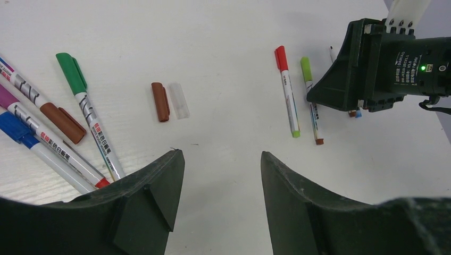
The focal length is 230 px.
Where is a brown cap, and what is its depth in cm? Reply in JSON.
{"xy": [63, 120], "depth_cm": 19.6}
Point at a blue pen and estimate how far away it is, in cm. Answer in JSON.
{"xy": [17, 131], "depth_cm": 18.0}
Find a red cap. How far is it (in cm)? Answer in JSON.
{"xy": [281, 57], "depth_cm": 34.1}
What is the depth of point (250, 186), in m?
0.269
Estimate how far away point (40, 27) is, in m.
0.217
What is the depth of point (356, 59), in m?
0.247
